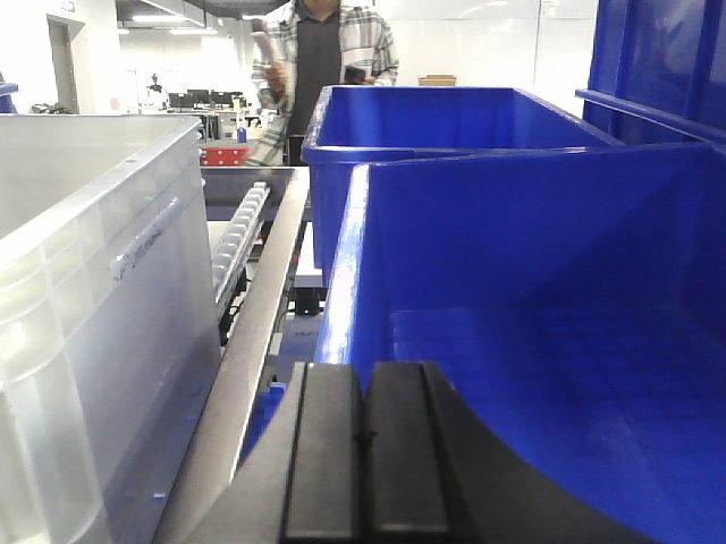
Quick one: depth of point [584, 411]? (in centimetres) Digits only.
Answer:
44
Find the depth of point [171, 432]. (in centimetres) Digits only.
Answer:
40
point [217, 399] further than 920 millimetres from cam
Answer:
No
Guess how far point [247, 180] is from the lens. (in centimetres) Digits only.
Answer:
104
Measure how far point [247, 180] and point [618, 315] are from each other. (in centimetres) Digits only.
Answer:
69
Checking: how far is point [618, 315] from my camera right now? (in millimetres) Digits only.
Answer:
570
